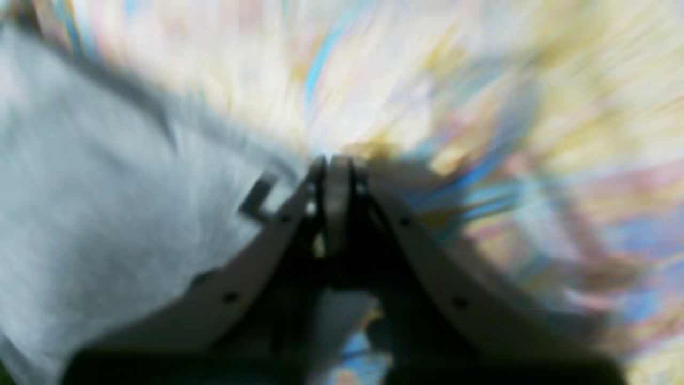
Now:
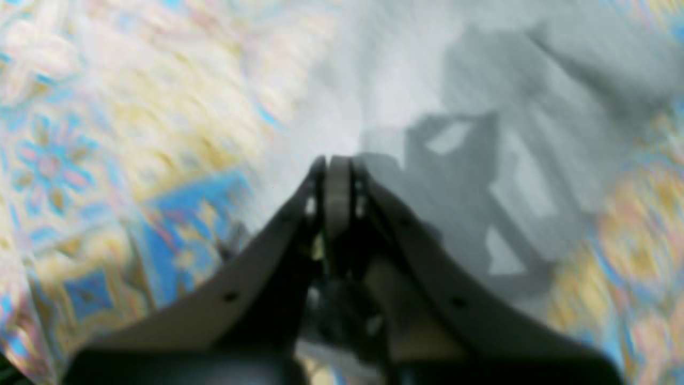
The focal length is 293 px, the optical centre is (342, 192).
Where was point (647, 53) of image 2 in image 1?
out of view
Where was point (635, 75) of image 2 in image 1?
out of view
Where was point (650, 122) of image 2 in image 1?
out of view
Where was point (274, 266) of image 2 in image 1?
on the gripper
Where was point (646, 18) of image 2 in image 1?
out of view
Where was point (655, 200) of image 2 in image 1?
out of view
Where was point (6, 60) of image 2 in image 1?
out of view
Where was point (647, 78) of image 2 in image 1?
out of view
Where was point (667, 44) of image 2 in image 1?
out of view
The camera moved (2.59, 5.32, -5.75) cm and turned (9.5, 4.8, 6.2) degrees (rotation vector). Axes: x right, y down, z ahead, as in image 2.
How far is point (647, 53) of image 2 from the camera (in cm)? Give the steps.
Match in image 1: out of view, so can't triangulate
Depth by eye ≈ 18.2 cm
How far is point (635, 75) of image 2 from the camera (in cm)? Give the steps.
Match in image 1: out of view, so can't triangulate
Depth by eye ≈ 18.2 cm
